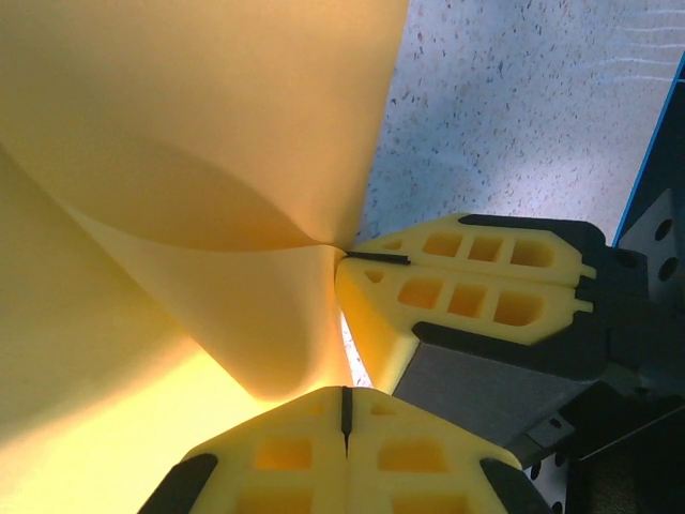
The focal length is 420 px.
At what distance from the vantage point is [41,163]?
0.07 m

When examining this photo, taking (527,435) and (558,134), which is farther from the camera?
(558,134)

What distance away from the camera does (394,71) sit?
12.1 cm

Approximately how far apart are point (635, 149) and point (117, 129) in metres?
0.47

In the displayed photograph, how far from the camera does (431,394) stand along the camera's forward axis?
0.350 ft

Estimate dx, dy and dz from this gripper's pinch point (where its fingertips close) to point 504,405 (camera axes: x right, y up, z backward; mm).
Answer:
(36, 0, -3)

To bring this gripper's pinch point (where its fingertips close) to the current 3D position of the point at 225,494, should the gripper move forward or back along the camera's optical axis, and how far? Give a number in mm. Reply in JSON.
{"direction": "back", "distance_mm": 38}

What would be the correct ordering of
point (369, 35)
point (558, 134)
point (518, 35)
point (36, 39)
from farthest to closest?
point (558, 134) > point (518, 35) > point (369, 35) > point (36, 39)

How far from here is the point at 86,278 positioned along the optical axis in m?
0.08

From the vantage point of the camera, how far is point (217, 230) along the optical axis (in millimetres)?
92

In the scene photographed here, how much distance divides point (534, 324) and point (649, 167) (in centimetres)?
52.5

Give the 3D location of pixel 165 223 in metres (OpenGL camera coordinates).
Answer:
(-0.035, 0.007, -0.082)

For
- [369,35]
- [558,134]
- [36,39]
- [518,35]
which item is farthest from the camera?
[558,134]

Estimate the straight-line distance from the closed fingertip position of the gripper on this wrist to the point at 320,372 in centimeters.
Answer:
4.2

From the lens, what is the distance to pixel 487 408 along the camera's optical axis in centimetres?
10.0

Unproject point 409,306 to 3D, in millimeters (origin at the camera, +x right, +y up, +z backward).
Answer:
(17, -13, -104)

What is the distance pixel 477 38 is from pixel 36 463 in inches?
6.80

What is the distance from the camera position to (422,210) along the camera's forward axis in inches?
6.16

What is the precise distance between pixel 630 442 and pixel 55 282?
0.12 metres

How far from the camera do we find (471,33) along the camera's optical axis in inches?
5.60

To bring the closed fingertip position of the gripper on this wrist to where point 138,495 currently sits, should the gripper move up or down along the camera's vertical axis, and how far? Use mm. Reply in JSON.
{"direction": "down", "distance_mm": 26}

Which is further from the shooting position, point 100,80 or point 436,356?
point 436,356

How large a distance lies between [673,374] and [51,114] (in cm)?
12.0

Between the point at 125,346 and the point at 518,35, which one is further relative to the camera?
the point at 518,35

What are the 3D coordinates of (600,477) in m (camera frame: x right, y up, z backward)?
(0.062, -0.053, -0.099)

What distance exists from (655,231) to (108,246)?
138 millimetres

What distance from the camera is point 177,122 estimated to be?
3.18 inches
